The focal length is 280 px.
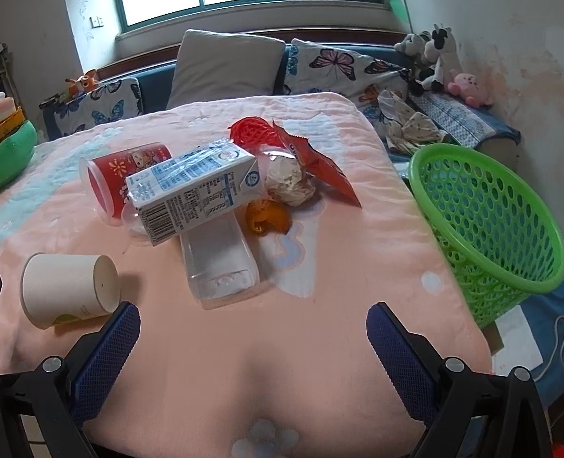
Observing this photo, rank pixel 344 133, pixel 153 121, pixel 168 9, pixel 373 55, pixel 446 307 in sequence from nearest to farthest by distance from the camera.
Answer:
pixel 446 307
pixel 344 133
pixel 153 121
pixel 373 55
pixel 168 9

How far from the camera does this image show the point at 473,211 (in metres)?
0.418

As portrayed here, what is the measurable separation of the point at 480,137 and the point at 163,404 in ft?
3.649

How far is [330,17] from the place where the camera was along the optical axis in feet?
5.112

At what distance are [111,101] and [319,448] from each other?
1571 millimetres

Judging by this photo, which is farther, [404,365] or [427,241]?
[427,241]

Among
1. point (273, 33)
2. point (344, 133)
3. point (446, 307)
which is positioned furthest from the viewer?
point (273, 33)

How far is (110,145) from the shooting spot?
1.686 ft

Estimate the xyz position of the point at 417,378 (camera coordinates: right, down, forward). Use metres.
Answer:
(0.043, 0.045, 0.070)

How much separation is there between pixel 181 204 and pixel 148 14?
91.48 inches

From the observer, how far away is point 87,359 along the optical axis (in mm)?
63

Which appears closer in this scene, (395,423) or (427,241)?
(395,423)

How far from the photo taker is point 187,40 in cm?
109.0

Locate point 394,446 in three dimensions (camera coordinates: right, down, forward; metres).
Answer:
(0.080, 0.143, 0.135)

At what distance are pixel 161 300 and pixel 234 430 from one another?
0.130 m

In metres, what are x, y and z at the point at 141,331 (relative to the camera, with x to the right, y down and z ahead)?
(-0.115, 0.087, 0.203)

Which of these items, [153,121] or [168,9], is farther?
[168,9]

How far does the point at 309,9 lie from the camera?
60.08 inches

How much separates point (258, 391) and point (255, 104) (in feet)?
1.888

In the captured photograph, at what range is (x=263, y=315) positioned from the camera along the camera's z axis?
21.6cm

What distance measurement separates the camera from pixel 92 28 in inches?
47.06

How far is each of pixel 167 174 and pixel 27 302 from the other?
0.176m

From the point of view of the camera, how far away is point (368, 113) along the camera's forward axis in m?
1.099
